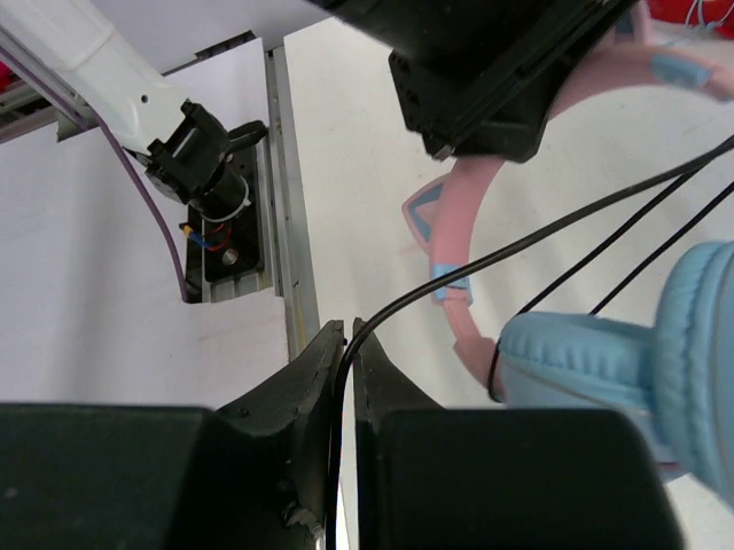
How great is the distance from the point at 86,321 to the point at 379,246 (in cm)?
37.2

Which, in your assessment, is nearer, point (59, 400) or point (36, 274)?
point (59, 400)

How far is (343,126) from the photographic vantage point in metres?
0.546

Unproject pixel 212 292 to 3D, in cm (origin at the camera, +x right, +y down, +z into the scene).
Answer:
(-17.2, 1.2, 49.9)

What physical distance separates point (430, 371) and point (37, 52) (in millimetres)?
389

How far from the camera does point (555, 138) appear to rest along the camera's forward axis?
452mm

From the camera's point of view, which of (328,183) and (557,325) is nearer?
(557,325)

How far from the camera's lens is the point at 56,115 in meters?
0.754

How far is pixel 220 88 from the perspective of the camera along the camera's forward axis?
0.647 meters

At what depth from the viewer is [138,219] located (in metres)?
0.589

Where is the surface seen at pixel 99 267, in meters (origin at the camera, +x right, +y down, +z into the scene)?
(-0.345, -0.018, 0.573)

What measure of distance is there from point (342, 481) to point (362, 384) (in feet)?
1.047

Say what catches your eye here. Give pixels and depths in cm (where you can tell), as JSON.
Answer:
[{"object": "thin dark cable", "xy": [516, 246]}, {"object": "blue earcups", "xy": [608, 361], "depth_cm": 15.5}]

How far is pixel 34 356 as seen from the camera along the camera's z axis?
543 millimetres

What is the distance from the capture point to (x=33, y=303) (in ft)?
1.914

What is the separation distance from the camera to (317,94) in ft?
1.915

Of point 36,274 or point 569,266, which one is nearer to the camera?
point 569,266
